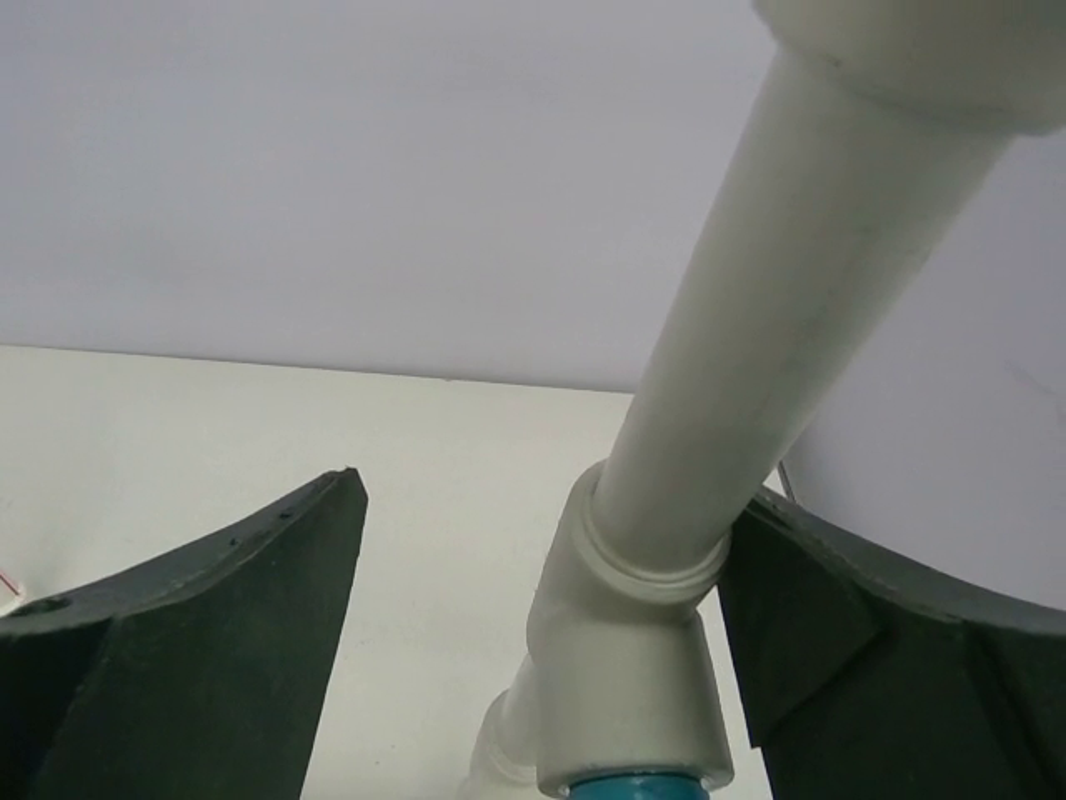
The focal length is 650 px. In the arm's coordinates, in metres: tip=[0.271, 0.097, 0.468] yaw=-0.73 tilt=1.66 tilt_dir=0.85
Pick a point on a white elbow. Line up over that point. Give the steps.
White elbow: at (642, 640)
Spot straight below the gripper: below the image
Error right in the image ≈ 0.022 m
Error up in the image ≈ -0.037 m (measured parallel to the ground, though from here the point appears above the landing spot)
Image right, in the arm's axes = (cos(yaw), sin(yaw)) = (cos(-0.73), sin(-0.73)) = (0.745, -0.667)
Image up, in the arm's axes = (-sin(yaw), cos(yaw)) = (0.667, 0.745)
Move = error right · image right + error up · image up = 0.022 · (0.745, -0.667) + (-0.037) · (0.667, 0.745) = (-0.008, -0.042) m
New position = tip + move = (0.271, 0.097) + (-0.008, -0.042) = (0.263, 0.055) m
Distance to move = √((-0.008)² + (-0.042)²) = 0.043 m
Lined up to begin with (within 0.02 m)? 0.043 ≥ 0.02, so no
